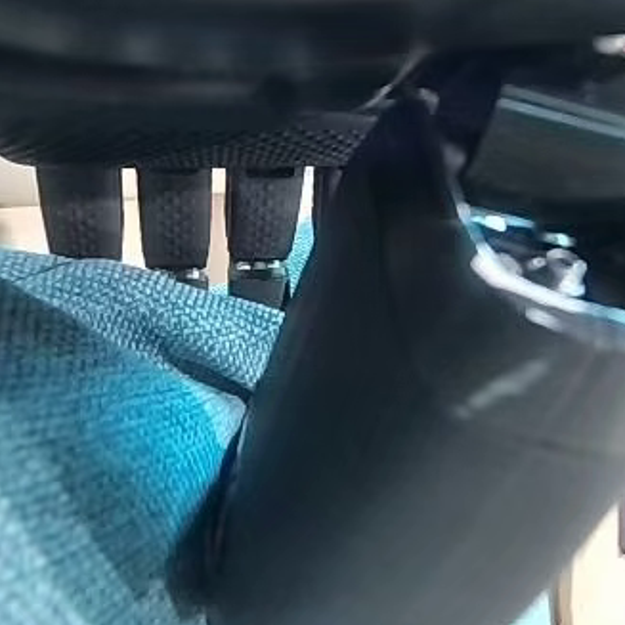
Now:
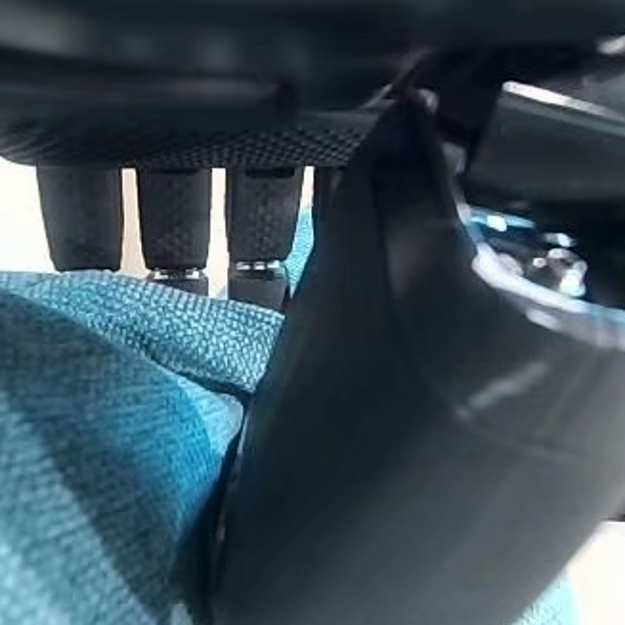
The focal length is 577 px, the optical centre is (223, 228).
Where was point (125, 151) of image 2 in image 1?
on the gripper
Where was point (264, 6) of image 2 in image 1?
on the gripper
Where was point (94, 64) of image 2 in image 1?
on the gripper
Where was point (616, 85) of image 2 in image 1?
moved
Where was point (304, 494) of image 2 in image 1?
on the gripper
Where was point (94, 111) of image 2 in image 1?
on the gripper
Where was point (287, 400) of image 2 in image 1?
on the gripper
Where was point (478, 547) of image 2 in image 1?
on the gripper
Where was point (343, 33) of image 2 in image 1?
on the gripper
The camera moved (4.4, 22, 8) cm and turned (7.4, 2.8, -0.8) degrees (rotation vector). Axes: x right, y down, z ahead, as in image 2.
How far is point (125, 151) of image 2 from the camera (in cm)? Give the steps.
Same point in image 1: it moves with the camera, so can't triangulate
Depth ≈ 8.8 cm
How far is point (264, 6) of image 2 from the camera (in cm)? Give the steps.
Same point in image 1: it moves with the camera, so can't triangulate
Depth ≈ 5.4 cm
